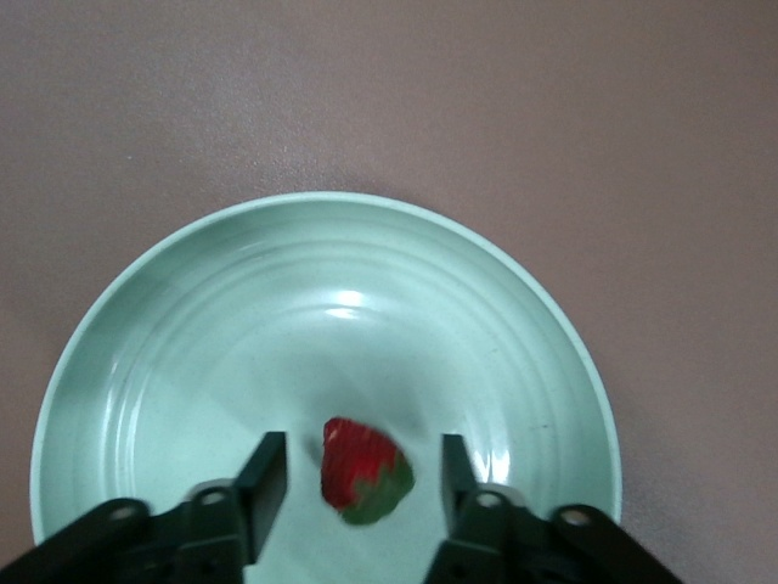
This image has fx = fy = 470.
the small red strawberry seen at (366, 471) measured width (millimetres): 35
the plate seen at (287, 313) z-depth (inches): 6.9
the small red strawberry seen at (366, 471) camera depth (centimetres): 15.3
